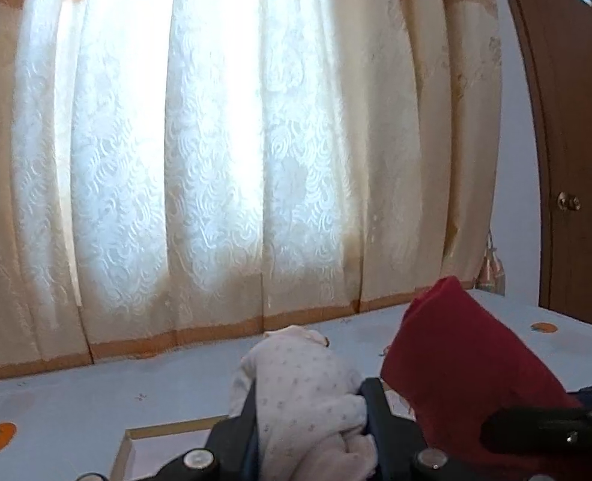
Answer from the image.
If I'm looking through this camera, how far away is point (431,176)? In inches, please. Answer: About 26.4 in
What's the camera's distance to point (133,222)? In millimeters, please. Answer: About 533 mm
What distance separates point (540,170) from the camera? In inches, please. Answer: About 34.5 in
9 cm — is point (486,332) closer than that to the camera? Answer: No
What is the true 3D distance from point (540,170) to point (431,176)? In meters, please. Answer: About 0.489 m
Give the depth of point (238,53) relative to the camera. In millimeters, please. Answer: About 551 mm
